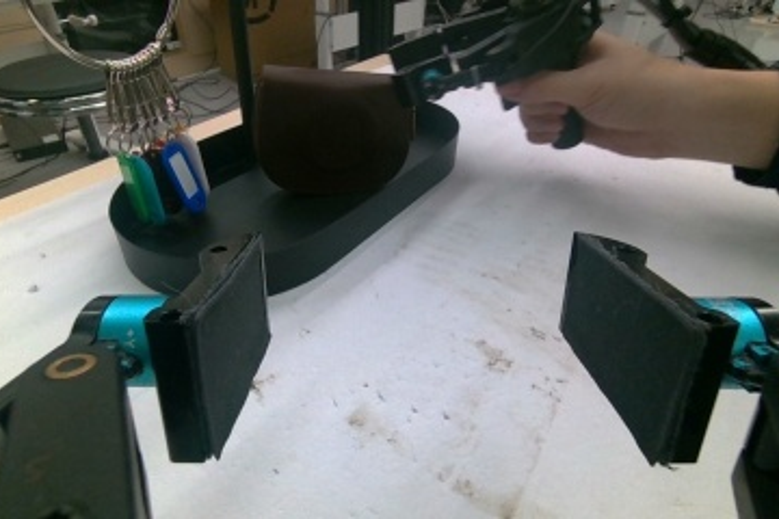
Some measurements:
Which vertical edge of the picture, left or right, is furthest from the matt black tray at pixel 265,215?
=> right
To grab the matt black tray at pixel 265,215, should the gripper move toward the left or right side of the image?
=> left
